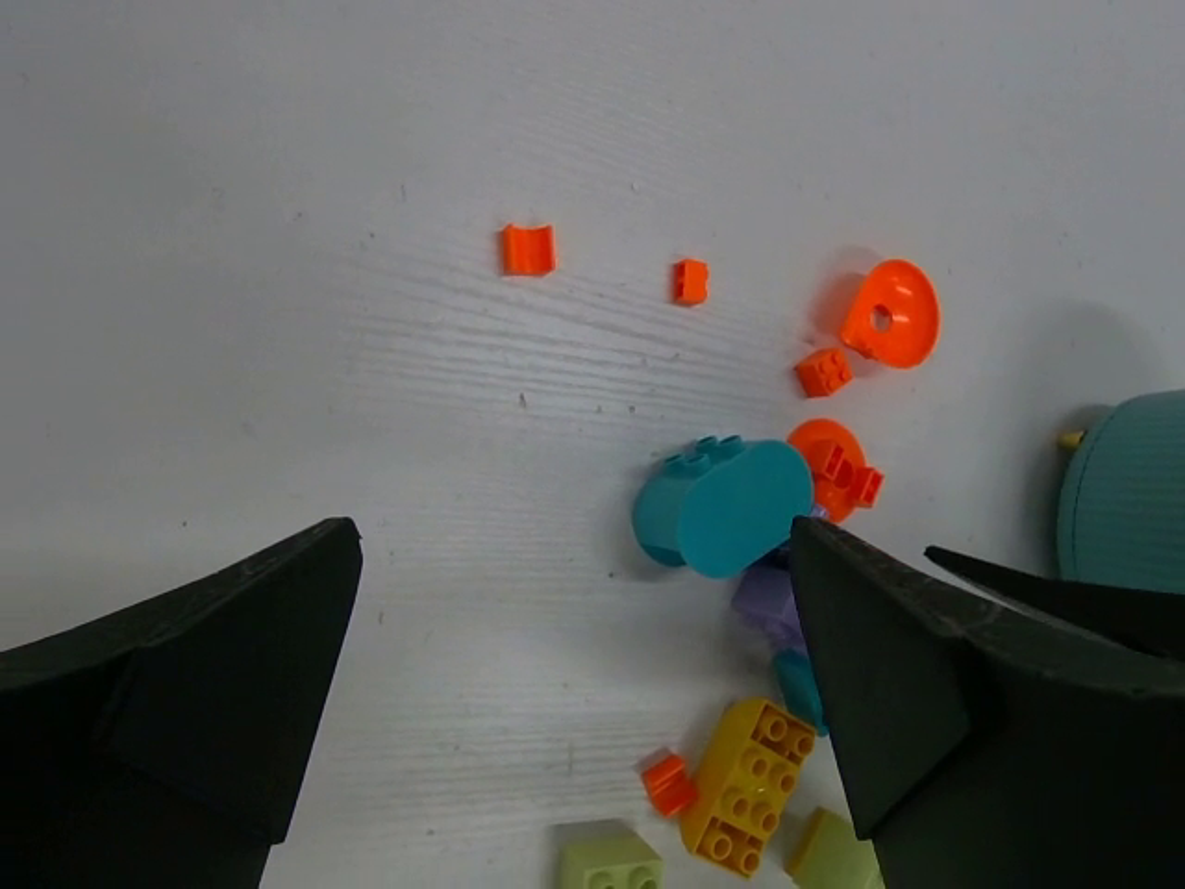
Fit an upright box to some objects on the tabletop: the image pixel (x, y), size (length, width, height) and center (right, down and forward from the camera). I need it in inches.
orange round plastic part: [893, 319]; [1.9, 1.7, 0.7]; [5.1, -2.2, 12.6] in

